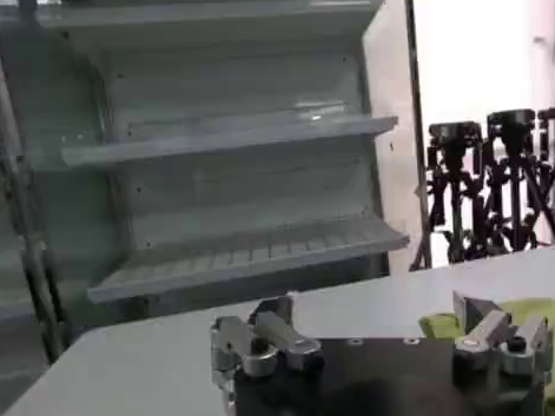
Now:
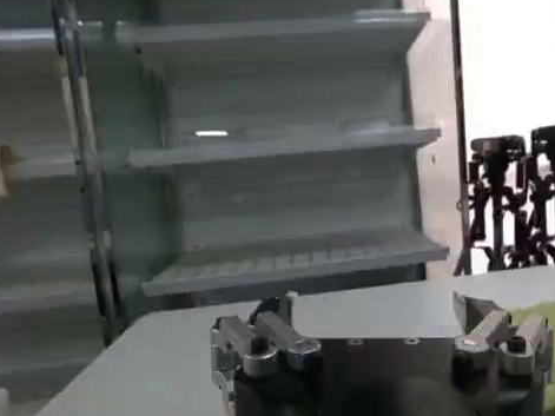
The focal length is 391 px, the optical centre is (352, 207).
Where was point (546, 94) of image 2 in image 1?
[500, 77]
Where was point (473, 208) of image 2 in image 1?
[432, 193]
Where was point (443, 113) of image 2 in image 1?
[400, 98]
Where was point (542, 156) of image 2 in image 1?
[498, 139]
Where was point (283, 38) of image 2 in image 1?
[229, 22]
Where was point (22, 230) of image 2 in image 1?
out of view
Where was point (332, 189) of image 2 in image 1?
[290, 178]
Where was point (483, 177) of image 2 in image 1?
[441, 162]
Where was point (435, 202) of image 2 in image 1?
[395, 188]
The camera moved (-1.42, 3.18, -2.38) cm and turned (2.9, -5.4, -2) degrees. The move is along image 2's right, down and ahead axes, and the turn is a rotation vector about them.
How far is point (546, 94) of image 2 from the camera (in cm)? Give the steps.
In image 1: (500, 77)
Lens distortion: small
With the camera's turn undone = (500, 77) rotated by (-2.9, 5.4, 2) degrees = (545, 100)
Disparity in y = 100 - 94 = 6 px, too small to triangulate
Estimated depth ~ 182.6 cm
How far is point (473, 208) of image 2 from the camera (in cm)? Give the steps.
In image 1: (432, 193)
Lens distortion: small
With the camera's turn undone = (432, 193) rotated by (-2.9, 5.4, 2) degrees = (471, 216)
Disparity in y = 216 - 208 = 8 px, too small to triangulate
Estimated depth ~ 147.1 cm
